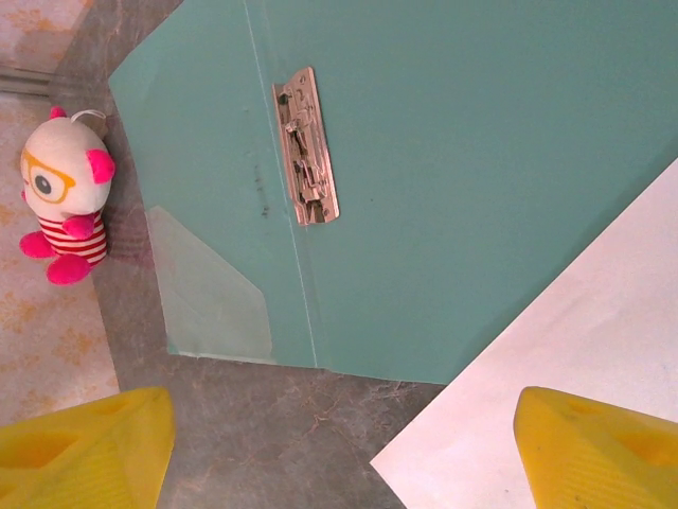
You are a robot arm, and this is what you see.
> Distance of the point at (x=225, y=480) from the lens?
about 17.5 in
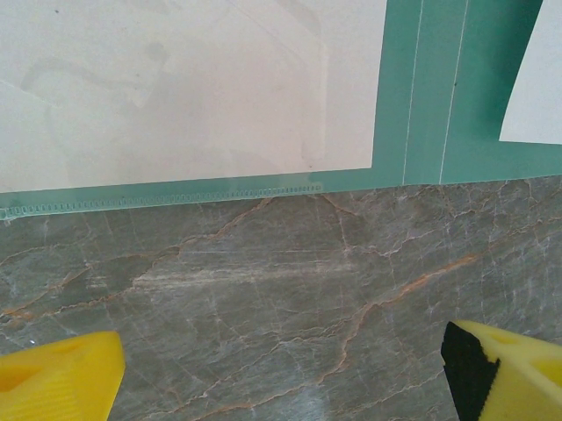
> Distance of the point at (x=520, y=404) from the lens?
about 2.5 in
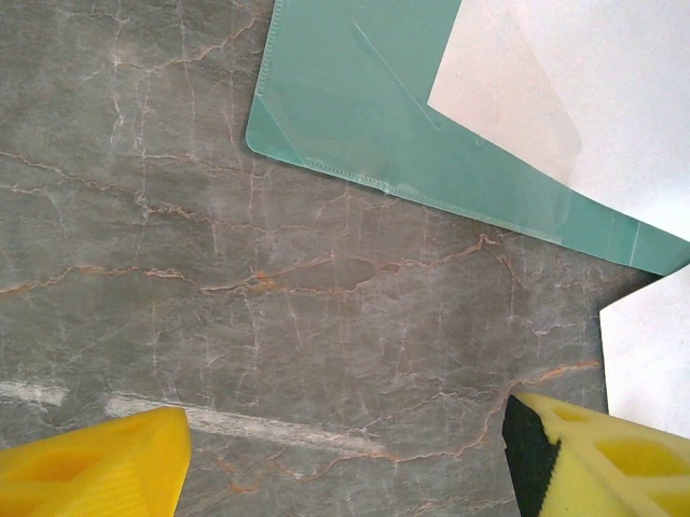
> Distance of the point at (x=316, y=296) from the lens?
about 8.0 in
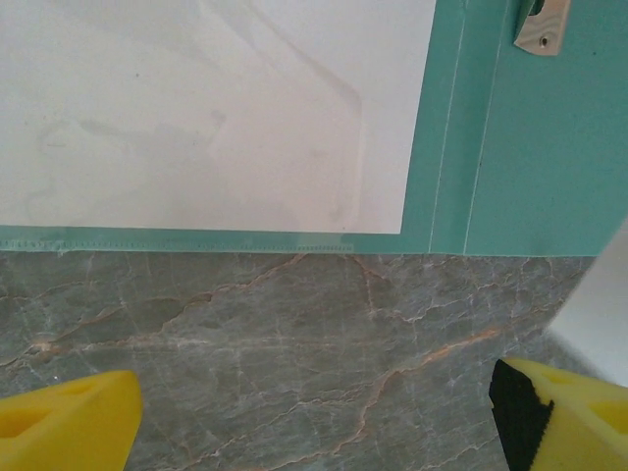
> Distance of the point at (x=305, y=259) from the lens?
about 7.3 in
